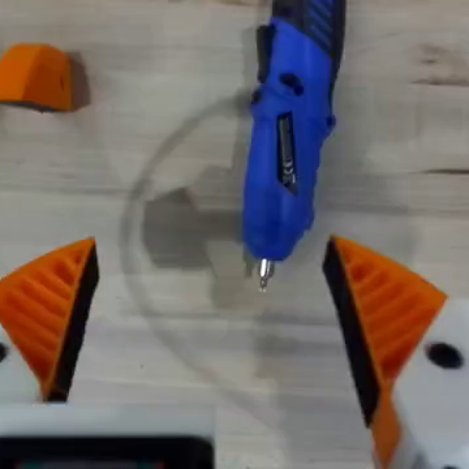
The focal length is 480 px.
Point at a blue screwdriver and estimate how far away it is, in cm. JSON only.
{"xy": [301, 37], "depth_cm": 28.8}
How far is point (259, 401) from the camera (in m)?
0.370
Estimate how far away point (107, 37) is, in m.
0.328
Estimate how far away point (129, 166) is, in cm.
34.2
